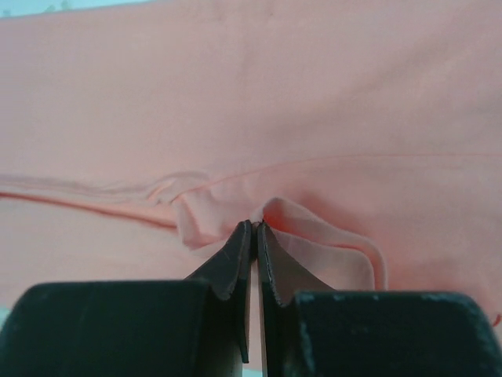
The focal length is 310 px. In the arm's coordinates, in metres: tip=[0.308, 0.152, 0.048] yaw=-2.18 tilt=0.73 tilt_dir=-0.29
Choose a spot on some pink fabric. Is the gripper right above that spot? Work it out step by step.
Pink fabric: pixel (162, 123)
Where the gripper would land: (269, 214)
Offset right in the image: about -0.068 m
Offset up in the image: about 0.052 m
Image right, in the arm's axes = (cos(yaw), sin(yaw)) = (cos(-2.18), sin(-2.18)) = (-0.572, -0.820)
Image up, in the arm's axes = (-sin(yaw), cos(yaw)) = (0.820, -0.572)
Move = offset right * image right + offset up * image up = -0.068 * (-0.572, -0.820) + 0.052 * (0.820, -0.572) = (0.082, 0.026) m
Target = tip + move = (0.308, 0.152) + (0.082, 0.026) = (0.390, 0.178) m
Distance to move = sqrt(0.082^2 + 0.026^2) = 0.086 m
Lined up (within 0.02 m)? 0.086 >= 0.02, so no
